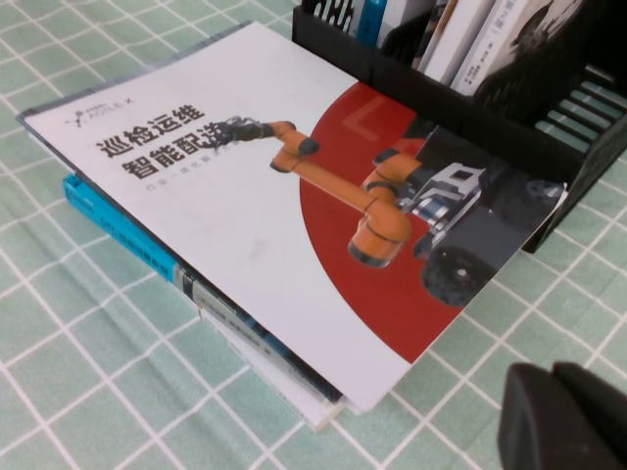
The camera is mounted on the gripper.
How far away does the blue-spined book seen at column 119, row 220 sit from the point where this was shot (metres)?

0.382

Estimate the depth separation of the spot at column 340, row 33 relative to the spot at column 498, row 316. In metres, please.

0.070

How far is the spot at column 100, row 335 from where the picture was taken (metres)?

0.365

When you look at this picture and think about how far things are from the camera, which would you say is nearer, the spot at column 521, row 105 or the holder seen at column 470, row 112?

holder seen at column 470, row 112

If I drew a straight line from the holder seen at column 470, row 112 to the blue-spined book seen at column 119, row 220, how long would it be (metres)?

0.249

